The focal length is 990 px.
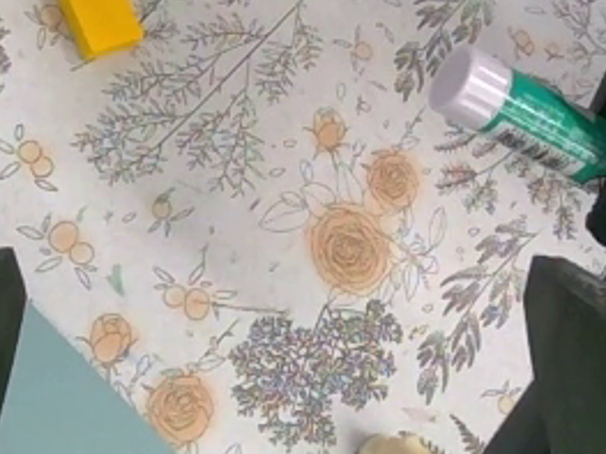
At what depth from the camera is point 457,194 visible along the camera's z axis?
481mm

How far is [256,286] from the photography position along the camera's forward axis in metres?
0.425

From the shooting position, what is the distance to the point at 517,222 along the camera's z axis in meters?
0.493

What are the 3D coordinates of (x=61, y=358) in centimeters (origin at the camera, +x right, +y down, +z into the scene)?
(-9.3, 5.0, 38.1)

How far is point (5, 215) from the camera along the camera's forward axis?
38.5 cm

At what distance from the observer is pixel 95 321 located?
0.392 metres

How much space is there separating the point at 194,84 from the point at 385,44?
0.344 ft

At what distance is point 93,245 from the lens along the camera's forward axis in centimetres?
39.8

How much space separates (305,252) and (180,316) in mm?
65

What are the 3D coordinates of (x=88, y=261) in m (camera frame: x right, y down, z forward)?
(-0.086, 0.013, 0.396)

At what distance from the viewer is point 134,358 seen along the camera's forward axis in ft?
1.297

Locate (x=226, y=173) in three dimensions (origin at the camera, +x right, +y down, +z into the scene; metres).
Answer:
(-0.033, -0.024, 0.431)

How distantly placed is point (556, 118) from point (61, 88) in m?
0.225

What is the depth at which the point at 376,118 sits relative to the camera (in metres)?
0.471

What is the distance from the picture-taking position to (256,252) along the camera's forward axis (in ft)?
1.407

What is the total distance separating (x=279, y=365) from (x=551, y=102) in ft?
0.664
